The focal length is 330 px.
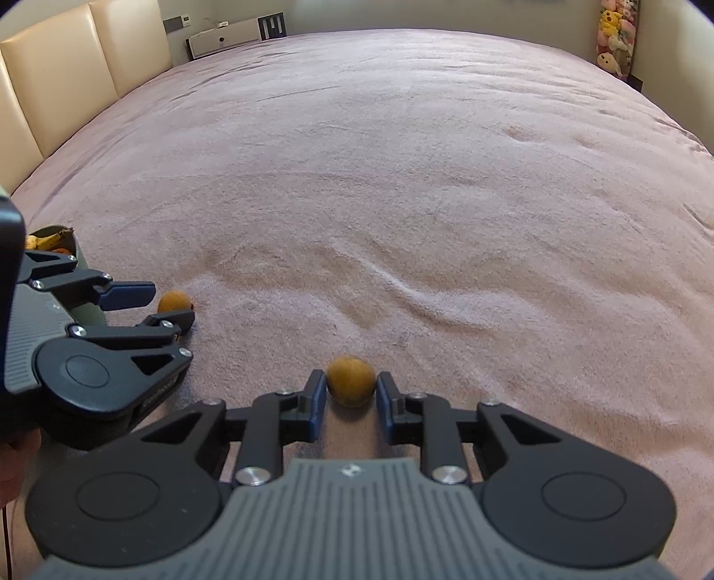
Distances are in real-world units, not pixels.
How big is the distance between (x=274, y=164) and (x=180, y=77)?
3.410ft

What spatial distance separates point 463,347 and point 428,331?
0.023 metres

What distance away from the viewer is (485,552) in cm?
3.7

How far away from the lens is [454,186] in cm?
27.1

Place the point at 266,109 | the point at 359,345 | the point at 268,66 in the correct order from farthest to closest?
1. the point at 268,66
2. the point at 266,109
3. the point at 359,345

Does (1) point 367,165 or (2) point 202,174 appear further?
(2) point 202,174

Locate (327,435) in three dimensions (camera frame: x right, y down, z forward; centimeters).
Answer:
(-1.2, 6.7, 15.8)

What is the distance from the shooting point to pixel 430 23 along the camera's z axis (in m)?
1.482

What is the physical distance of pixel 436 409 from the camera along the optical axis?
90 mm

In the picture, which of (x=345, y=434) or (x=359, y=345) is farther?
(x=359, y=345)

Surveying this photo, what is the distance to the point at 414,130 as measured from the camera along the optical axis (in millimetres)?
351

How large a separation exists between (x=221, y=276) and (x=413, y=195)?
0.167 m

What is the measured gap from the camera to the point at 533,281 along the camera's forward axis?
0.655 feet

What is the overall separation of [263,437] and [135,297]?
17.2 centimetres

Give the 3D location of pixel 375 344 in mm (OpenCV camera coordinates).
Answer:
(14, 25, 189)

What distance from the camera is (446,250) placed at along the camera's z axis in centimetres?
22.6

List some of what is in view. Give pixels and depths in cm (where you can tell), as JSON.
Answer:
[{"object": "cream padded headboard", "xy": [67, 80]}, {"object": "pink blanket", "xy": [401, 178], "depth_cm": 28.7}, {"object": "white low cabinet", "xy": [222, 40], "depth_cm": 136.0}]

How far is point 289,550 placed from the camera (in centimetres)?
3.9
